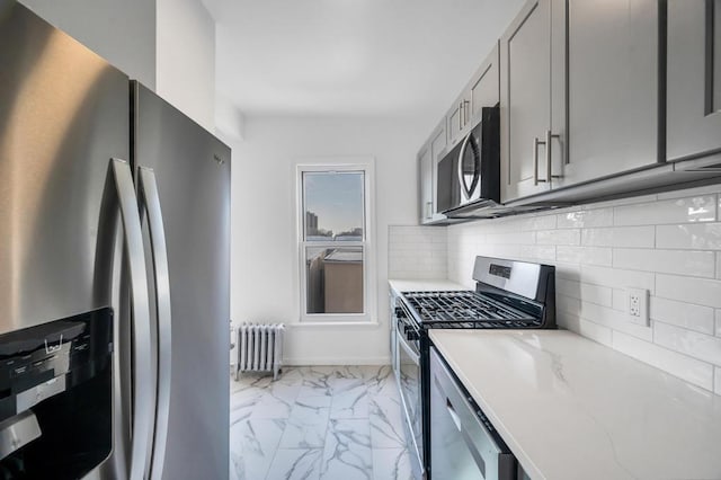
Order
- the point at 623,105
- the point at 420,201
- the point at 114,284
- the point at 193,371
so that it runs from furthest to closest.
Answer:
the point at 420,201, the point at 193,371, the point at 623,105, the point at 114,284

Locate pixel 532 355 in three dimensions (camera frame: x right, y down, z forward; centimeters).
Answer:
(61, 41, 119)

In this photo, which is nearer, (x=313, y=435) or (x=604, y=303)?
(x=604, y=303)

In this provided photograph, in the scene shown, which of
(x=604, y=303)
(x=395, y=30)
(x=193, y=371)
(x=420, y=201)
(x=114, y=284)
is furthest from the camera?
(x=420, y=201)

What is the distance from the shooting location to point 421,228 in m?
3.48

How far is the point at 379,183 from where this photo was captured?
11.4ft

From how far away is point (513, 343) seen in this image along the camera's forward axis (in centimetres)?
134

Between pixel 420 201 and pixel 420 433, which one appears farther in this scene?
pixel 420 201

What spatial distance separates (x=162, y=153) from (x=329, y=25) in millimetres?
1543

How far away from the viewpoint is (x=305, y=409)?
2.61 meters

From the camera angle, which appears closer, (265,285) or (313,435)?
(313,435)

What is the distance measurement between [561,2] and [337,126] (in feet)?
8.57

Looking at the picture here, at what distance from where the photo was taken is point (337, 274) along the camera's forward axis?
11.9ft

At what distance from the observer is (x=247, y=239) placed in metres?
3.47

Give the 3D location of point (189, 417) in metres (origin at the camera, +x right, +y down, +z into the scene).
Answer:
(-0.50, 0.52, 0.99)

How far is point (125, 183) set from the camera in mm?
697

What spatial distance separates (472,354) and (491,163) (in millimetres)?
853

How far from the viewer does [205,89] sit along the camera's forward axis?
1828mm

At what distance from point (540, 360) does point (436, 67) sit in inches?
84.1

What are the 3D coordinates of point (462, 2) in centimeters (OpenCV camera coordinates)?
(55, -128, 180)

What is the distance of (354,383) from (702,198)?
9.03 ft

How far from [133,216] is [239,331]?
284cm

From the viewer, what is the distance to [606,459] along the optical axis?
24.7 inches
